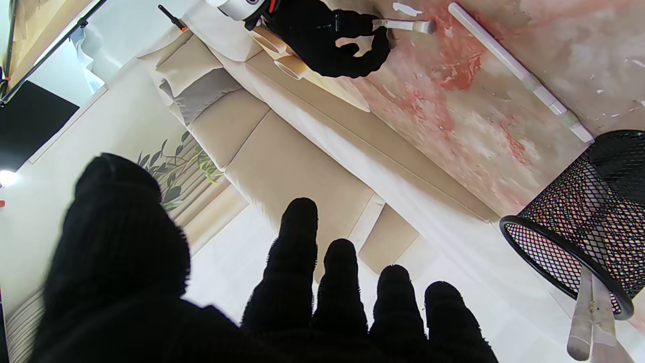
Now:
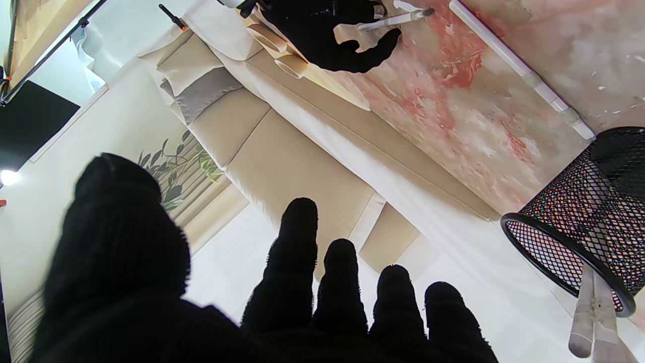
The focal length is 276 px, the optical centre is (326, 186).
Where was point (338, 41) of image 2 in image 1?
[338, 45]
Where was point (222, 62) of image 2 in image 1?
[221, 63]
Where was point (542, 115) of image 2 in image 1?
[541, 117]
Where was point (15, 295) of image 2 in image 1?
[14, 296]
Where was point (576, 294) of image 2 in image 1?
[575, 296]
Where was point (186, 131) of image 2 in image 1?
[185, 132]
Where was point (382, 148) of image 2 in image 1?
[381, 150]
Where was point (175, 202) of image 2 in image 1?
[174, 203]
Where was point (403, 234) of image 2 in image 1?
[402, 235]
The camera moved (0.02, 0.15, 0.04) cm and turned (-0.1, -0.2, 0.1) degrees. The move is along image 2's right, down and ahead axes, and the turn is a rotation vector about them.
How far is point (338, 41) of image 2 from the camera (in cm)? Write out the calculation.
Match in image 1: (338, 45)
Lens distortion: small
Without the rotation = (338, 45) rotated by (0.1, 0.2, -0.1) degrees = (339, 44)
Disparity in y = 44 - 41 = 3 px, too small to triangulate
Depth by eye ~ 46.5 cm
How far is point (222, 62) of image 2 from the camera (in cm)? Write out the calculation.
Match in image 1: (221, 63)
Lens distortion: small
Without the rotation = (221, 63) rotated by (0.1, 0.2, -0.1) degrees = (222, 63)
Disparity in y = 63 - 62 = 1 px, too small to triangulate
Depth by eye ~ 89.5 cm
